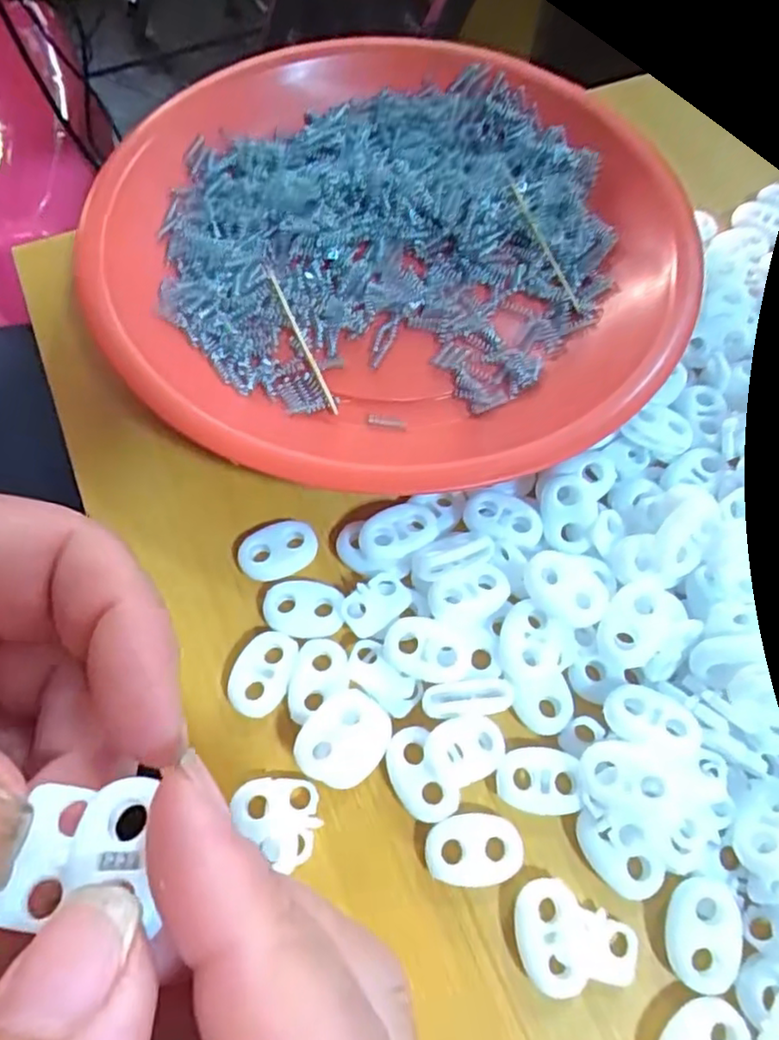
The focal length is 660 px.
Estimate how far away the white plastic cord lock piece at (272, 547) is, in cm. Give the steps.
Endpoints: (236, 551), (317, 551)
Real size ≈ 2.3 cm
Apparent size = 317 − 236 = 81 px
Depth = focal length × real size / apparent size = 660 × 2.3 / 81 = 18.7 cm
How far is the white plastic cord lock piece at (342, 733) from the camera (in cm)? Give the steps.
Endpoints: (376, 702), (307, 777)
Real size ≈ 2.4 cm
Apparent size = √((376 − 307)² + (777 − 702)²) = 102 px
Depth = focal length × real size / apparent size = 660 × 2.4 / 102 = 15.5 cm
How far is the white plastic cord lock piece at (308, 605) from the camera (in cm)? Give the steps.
Endpoints: (261, 609), (341, 609)
Real size ≈ 2.1 cm
Apparent size = 341 − 261 = 80 px
Depth = focal length × real size / apparent size = 660 × 2.1 / 80 = 17.3 cm
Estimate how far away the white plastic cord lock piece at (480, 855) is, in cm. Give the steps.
Endpoints: (424, 850), (524, 850)
Real size ≈ 2.3 cm
Apparent size = 524 − 424 = 100 px
Depth = focal length × real size / apparent size = 660 × 2.3 / 100 = 15.2 cm
